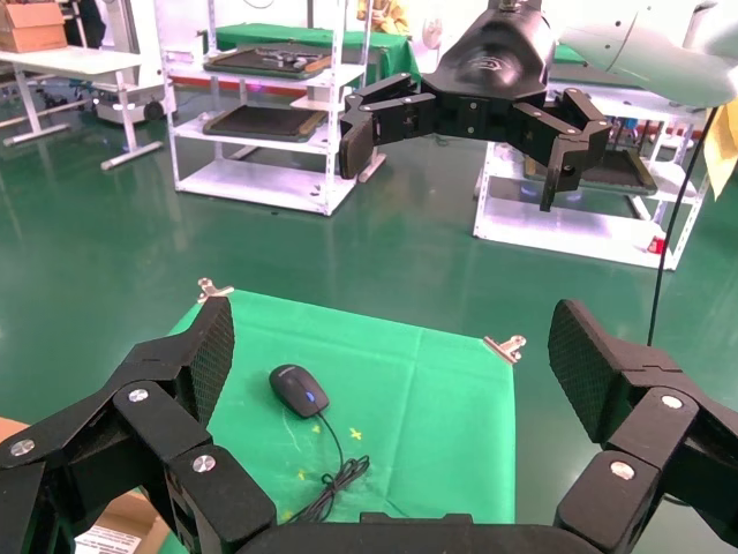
Prompt: Work out how far the spot at pixel (x=449, y=468) is from the camera's viewpoint. Answer in a sentence.
Response: Its depth is about 69.5 cm.

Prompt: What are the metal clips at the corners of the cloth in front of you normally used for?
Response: They are normally used to hold sheets of material firmly in place.

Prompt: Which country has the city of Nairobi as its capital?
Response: Nairobi is the capital of Kenya.

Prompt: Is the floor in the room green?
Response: Yes, the floor is green.

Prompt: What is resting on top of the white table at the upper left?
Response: A cardboard box

